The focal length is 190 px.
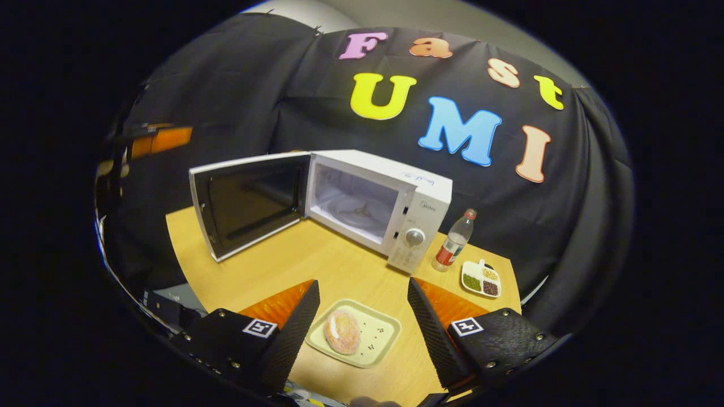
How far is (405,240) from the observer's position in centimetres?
42.4

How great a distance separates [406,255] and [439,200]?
0.18 metres

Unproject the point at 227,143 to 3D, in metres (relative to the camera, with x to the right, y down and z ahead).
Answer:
(-0.869, -0.465, 0.856)

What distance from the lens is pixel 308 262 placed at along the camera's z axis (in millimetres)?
421

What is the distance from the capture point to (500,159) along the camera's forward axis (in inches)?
24.57

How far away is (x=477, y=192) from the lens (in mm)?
711

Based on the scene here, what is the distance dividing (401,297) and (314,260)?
24.2 centimetres

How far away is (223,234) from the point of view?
31.2 cm

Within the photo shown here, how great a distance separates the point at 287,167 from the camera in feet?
1.39

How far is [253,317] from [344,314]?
26.4 cm

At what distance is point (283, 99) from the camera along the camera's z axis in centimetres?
83.4

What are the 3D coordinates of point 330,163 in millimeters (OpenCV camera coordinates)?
(-88, -136, 477)

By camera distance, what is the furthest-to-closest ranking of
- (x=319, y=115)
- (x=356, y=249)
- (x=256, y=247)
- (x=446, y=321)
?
(x=319, y=115) > (x=356, y=249) > (x=256, y=247) > (x=446, y=321)

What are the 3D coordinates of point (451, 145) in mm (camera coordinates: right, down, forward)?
(402, -318, 705)

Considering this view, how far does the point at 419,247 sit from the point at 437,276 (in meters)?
0.17

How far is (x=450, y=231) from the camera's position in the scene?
1.581 feet

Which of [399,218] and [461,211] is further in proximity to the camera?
[461,211]

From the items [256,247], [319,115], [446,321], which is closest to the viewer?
[446,321]

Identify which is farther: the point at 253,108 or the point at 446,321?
the point at 253,108

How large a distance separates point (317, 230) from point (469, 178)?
2.257ft

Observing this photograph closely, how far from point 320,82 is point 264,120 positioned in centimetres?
41.2

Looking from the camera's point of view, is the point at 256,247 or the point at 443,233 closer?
the point at 256,247

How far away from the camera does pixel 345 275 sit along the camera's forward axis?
1.368 ft
